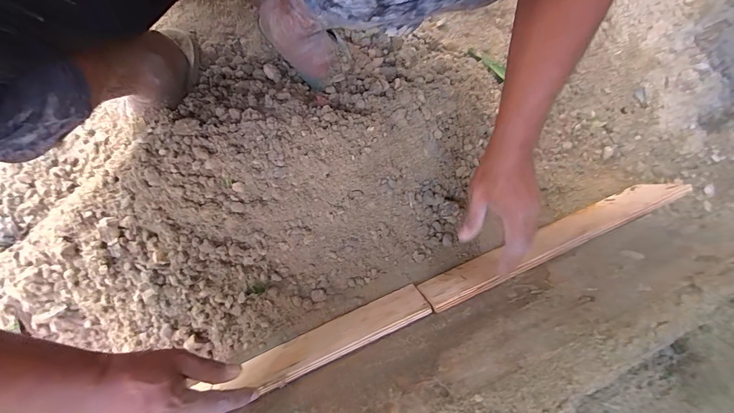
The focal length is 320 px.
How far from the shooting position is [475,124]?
1.775 ft

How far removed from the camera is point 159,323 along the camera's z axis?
1.599 ft

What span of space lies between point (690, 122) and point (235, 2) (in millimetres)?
856

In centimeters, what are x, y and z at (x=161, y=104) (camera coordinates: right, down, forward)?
(-31.4, -15.5, 49.4)

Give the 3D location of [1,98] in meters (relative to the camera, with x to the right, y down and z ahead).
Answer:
(-0.257, -0.076, 0.227)

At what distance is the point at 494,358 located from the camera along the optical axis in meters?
0.347

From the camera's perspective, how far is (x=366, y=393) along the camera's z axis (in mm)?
370

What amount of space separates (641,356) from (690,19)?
603 millimetres

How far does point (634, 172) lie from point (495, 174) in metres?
0.407

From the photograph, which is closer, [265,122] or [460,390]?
[460,390]

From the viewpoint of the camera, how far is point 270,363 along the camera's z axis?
0.483 m

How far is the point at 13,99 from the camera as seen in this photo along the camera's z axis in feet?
0.771

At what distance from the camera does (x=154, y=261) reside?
46.3cm

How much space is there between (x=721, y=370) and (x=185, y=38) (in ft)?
3.181

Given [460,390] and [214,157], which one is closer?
[460,390]

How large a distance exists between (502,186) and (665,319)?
205 millimetres

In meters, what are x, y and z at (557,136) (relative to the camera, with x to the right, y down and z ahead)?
(0.351, -0.128, 0.596)

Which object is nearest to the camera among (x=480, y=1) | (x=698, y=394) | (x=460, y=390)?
(x=480, y=1)

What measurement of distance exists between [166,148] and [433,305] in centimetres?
43.6

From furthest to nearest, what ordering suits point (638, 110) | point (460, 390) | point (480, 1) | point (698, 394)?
point (638, 110)
point (698, 394)
point (460, 390)
point (480, 1)

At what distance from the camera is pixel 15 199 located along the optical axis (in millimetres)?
542

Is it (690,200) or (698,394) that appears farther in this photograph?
(690,200)

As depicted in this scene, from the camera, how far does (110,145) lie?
1.790 feet
